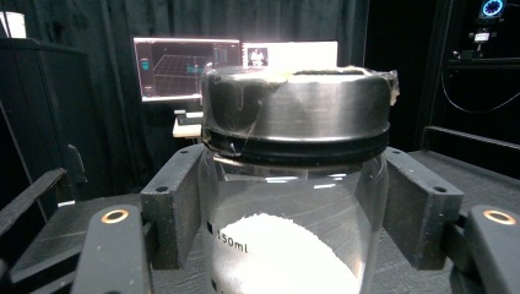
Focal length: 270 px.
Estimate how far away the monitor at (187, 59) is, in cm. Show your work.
Real span ≈ 40.7 cm
Endpoints: (187, 38), (187, 99)
Span in the image = 99 − 38 = 61 px
Depth = focal length × real span / span in the image = 270 × 40.7 / 61 = 180.1 cm
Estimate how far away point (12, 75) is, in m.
1.196
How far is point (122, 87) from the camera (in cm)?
192.8
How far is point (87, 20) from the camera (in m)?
1.780
